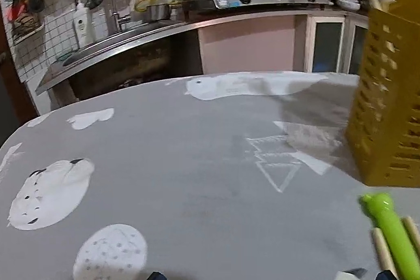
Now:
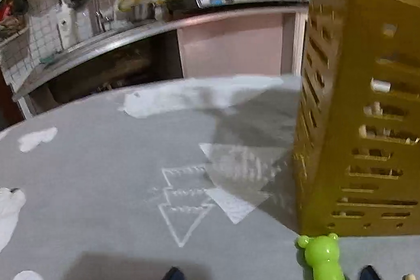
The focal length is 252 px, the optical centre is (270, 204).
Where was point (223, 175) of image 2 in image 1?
[300, 143]
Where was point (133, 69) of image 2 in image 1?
[154, 66]
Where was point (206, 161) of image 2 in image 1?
[283, 133]
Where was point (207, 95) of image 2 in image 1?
[263, 85]
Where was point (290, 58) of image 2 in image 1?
[302, 57]
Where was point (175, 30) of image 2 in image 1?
[196, 30]
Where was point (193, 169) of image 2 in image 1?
[274, 138]
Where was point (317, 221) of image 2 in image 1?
[379, 171]
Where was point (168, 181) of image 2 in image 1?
[255, 146]
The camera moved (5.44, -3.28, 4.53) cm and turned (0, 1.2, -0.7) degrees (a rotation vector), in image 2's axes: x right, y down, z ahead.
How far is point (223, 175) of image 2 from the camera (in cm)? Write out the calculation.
Same point in image 1: (300, 143)
Lens distortion: small
Without the rotation = (300, 143) rotated by (0, -1.2, 0.7) degrees = (295, 143)
Disparity in x = 295 - 223 = 72 px
Pixels from centre = 295 - 270 = 25 px
Depth = (focal length · move right - pixels from centre · move ahead) / disparity = (252 · 5.44 - 25 · 4.53) / 72 = (1370.88 - 113.25) / 72 = 1257.63 / 72 = 17.5 cm
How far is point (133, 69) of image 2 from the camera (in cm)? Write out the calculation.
Same point in image 1: (154, 66)
Lens distortion: too large to triangulate
Depth by eye ≈ 73.2 cm
